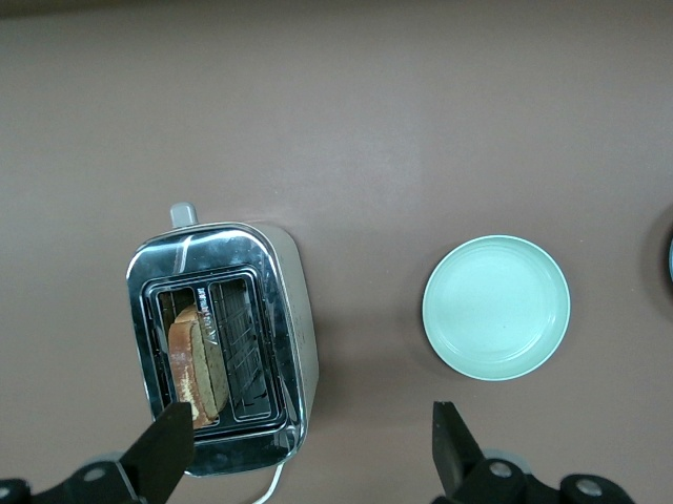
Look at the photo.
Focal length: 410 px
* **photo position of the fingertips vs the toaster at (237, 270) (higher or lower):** Lower.
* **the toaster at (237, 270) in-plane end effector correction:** 88 mm to the left / 29 mm up.
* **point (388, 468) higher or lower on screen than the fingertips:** Lower.
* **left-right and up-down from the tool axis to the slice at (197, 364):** 116 mm to the left / 51 mm down.
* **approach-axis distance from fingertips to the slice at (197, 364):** 192 mm.
